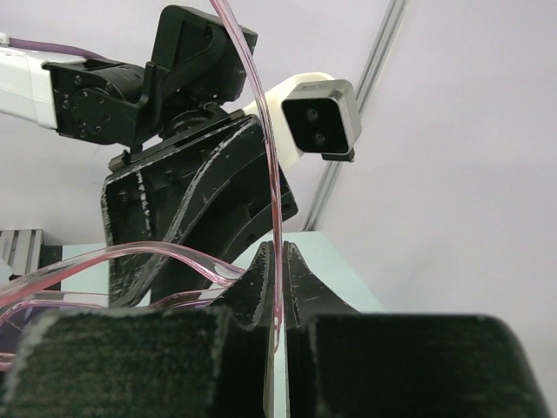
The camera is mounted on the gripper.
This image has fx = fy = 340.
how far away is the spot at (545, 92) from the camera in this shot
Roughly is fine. about 551 mm
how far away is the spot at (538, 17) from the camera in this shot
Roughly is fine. about 557 mm
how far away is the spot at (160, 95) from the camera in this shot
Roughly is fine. about 252 mm
